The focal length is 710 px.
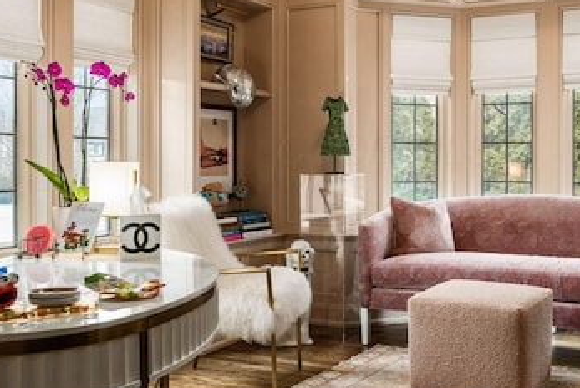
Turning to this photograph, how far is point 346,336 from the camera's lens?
4782 mm

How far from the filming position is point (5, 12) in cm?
370

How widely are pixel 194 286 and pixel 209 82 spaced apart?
2735mm

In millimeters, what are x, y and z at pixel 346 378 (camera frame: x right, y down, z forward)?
(312, 989, 3873)

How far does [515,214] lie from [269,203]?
5.73 feet

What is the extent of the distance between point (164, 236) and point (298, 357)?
100 cm

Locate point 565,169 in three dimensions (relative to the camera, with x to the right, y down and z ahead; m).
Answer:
(1.99, -0.17, 4.92)

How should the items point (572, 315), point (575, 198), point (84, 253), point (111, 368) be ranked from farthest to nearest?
point (575, 198)
point (572, 315)
point (84, 253)
point (111, 368)

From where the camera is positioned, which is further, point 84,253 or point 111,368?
point 84,253

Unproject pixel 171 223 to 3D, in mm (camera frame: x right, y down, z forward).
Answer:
(-619, 151, 3908)

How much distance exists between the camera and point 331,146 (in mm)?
4814

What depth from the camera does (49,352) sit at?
1711 mm

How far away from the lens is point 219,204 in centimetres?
492

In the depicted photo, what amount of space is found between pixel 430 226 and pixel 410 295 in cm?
56

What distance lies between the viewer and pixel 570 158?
4.92m

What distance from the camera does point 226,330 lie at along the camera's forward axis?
3649 mm

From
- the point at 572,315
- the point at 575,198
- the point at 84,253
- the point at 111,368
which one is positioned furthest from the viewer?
the point at 575,198

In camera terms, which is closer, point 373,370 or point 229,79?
point 373,370

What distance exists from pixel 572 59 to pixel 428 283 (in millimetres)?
2005

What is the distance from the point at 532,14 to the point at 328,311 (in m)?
2.63

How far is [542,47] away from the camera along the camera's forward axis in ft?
16.3

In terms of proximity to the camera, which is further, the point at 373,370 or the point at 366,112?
the point at 366,112

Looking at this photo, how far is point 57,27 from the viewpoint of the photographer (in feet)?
12.8
